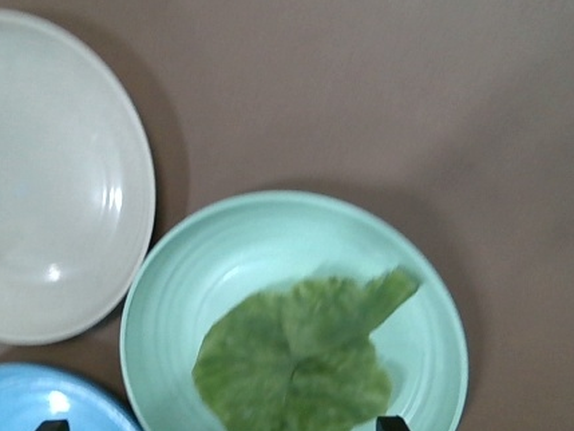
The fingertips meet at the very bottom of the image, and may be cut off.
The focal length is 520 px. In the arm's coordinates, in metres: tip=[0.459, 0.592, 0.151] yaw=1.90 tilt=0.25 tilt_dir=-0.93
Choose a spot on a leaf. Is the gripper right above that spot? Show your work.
Leaf: pixel (295, 362)
Where the gripper would land: (291, 302)
Gap right in the image ~ 0.003 m
Gap up in the image ~ -0.034 m
Image right, in the arm's axes = (cos(yaw), sin(yaw)) = (cos(1.90), sin(1.90)) = (-0.323, 0.946)
Image up, in the arm's axes = (-sin(yaw), cos(yaw)) = (-0.946, -0.323)
Move = gap right * image right + gap up * image up = 0.003 * (-0.323, 0.946) + (-0.034) * (-0.946, -0.323) = (0.031, 0.014) m
Goal = tip + move = (0.459, 0.592) + (0.031, 0.014) = (0.490, 0.606) m
Distance to move = sqrt(0.031**2 + 0.014**2) = 0.034 m
Lined up (within 0.02 m)? 0.034 >= 0.02, so no
